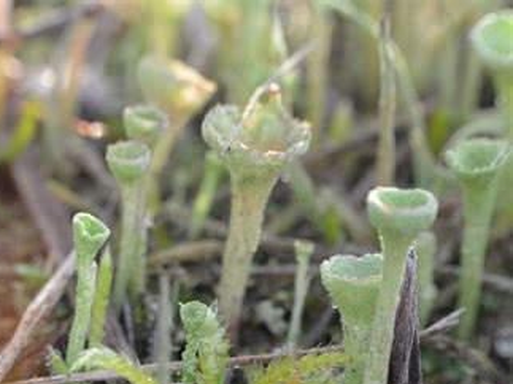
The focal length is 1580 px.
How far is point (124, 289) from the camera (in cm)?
11.2
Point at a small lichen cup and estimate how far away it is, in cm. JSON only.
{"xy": [250, 183], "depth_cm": 10.2}
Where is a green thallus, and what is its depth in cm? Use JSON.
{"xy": [396, 245], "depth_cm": 9.0}
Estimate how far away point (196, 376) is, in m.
0.097
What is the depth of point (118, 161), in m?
0.103
